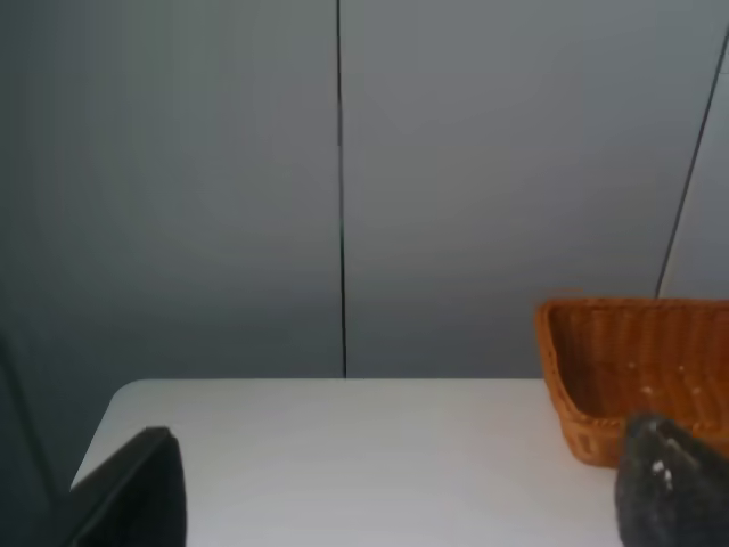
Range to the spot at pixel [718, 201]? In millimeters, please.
793 mm
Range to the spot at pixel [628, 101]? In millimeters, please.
727 mm
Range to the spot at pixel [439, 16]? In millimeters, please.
659 mm
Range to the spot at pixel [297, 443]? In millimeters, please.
656 mm
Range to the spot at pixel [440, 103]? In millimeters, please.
708 mm
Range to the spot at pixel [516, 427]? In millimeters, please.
677 mm
